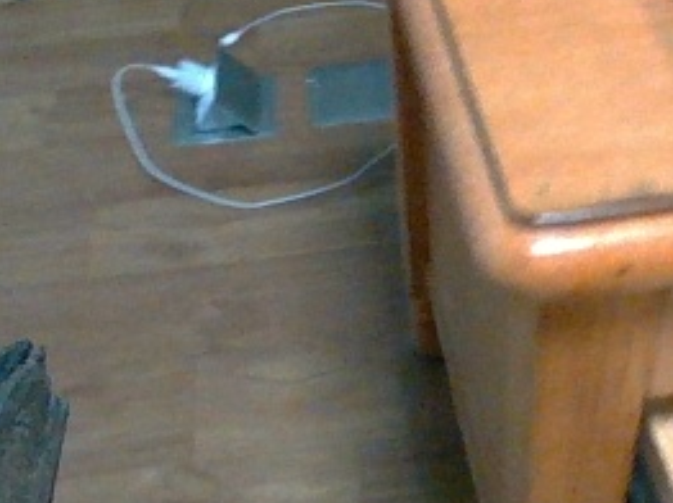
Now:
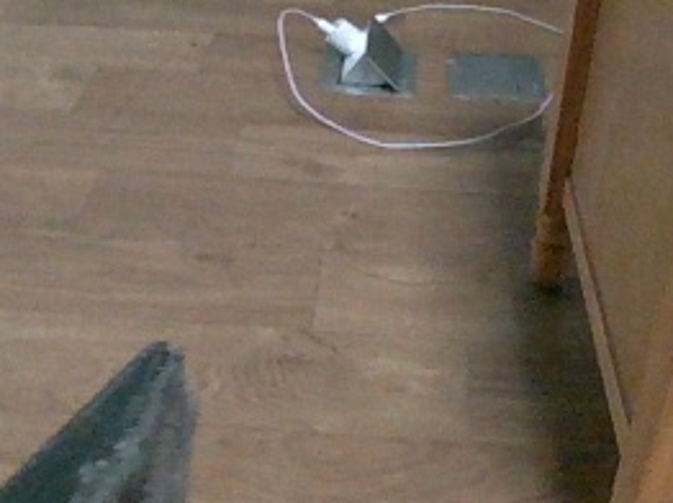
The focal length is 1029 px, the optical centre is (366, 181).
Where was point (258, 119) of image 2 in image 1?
[112, 196]
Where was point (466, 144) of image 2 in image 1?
[334, 189]
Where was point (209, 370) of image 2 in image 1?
out of view
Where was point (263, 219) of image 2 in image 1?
[128, 327]
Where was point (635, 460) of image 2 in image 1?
out of view
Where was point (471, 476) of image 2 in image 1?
out of view
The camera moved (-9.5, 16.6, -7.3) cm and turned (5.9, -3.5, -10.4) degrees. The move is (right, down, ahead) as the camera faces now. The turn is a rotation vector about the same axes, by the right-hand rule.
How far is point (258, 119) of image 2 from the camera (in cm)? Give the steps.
Match in image 1: (112, 196)
Lens distortion: small
Corrected for the turn = (112, 196) rotated by (-5.9, 3.5, 10.4) degrees = (168, 261)
Parallax in y = 261 - 119 = 142 px
Pixels from centre = 261 - 181 = 80 px
Depth = (focal length * move down - pixels from centre * move ahead) / parallax = (1029 * 16.6 - 80 * (-7.3)) / 142 = (17081.4 - (-584)) / 142 = 17665.4 / 142 = 124.4 cm
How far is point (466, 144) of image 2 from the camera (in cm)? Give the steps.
Match in image 1: (334, 189)
Lens distortion: small
Corrected for the turn = (334, 189) rotated by (-5.9, 3.5, 10.4) degrees = (386, 295)
Parallax in y = 295 - 144 = 151 px
Pixels from centre = 295 - 181 = 114 px
Depth = (focal length * move down - pixels from centre * move ahead) / parallax = (1029 * 16.6 - 114 * (-7.3)) / 151 = (17081.4 - (-832.2)) / 151 = 17913.6 / 151 = 118.6 cm
